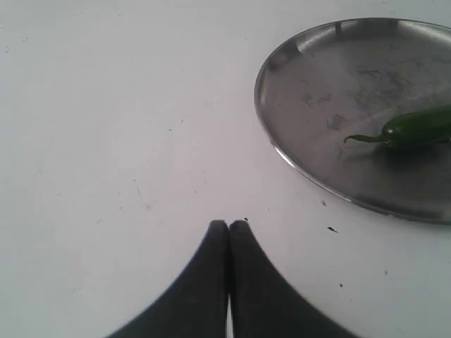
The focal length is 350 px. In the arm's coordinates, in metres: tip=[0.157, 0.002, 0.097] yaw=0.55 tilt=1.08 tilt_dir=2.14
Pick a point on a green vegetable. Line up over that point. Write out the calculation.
Green vegetable: at (416, 129)
Going straight down, the gripper lands at: (231, 327)
Error right in the image ≈ 0.141 m
Error up in the image ≈ 0.132 m
Image right, in the arm's axes = (cos(yaw), sin(yaw)) = (cos(0.55), sin(0.55)) = (0.853, 0.523)
Image up, in the arm's axes = (-sin(yaw), cos(yaw)) = (-0.523, 0.853)
Move = error right × image right + error up × image up = 0.141 × (0.853, 0.523) + 0.132 × (-0.523, 0.853) = (0.051, 0.186) m
Target = tip + move = (0.157, 0.002) + (0.051, 0.186) = (0.208, 0.188) m
Distance to move = √(0.051² + 0.186²) = 0.193 m
Lined up to begin with (within 0.02 m)? 0.193 ≥ 0.02, so no
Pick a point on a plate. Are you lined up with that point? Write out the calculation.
Plate: at (343, 77)
Going straight down, the gripper lands at: (231, 327)
Error right in the image ≈ 0.114 m
Error up in the image ≈ 0.229 m
Image right, in the arm's axes = (cos(yaw), sin(yaw)) = (cos(0.55), sin(0.55)) = (0.853, 0.523)
Image up, in the arm's axes = (-sin(yaw), cos(yaw)) = (-0.523, 0.853)
Move = error right × image right + error up × image up = 0.114 × (0.853, 0.523) + 0.229 × (-0.523, 0.853) = (-0.023, 0.255) m
Target = tip + move = (0.157, 0.002) + (-0.023, 0.255) = (0.134, 0.257) m
Distance to move = √((-0.023)² + 0.255²) = 0.256 m
Lined up (within 0.02 m)? 0.256 ≥ 0.02, so no
